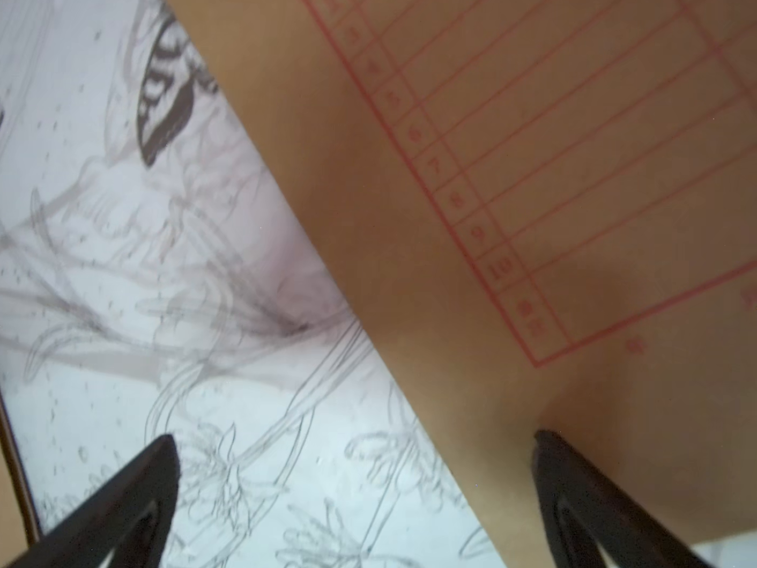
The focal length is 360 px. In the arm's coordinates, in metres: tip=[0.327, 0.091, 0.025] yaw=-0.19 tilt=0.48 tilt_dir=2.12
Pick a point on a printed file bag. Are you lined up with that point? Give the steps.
Printed file bag: at (462, 212)
Where the gripper would land: (376, 417)
Error right in the picture: about 0.024 m
Error up in the picture: about 0.060 m
Picture right, in the arm's axes = (cos(yaw), sin(yaw)) = (cos(-0.19), sin(-0.19)) = (0.982, -0.189)
Picture up, in the arm's axes = (-sin(yaw), cos(yaw)) = (0.189, 0.982)
Move = error right * picture right + error up * picture up = 0.024 * (0.982, -0.189) + 0.060 * (0.189, 0.982) = (0.035, 0.054) m
Goal = tip + move = (0.327, 0.091) + (0.035, 0.054) = (0.362, 0.145) m
Distance to move = sqrt(0.035^2 + 0.054^2) = 0.064 m
Lined up (within 0.02 m)? 0.064 >= 0.02, so no
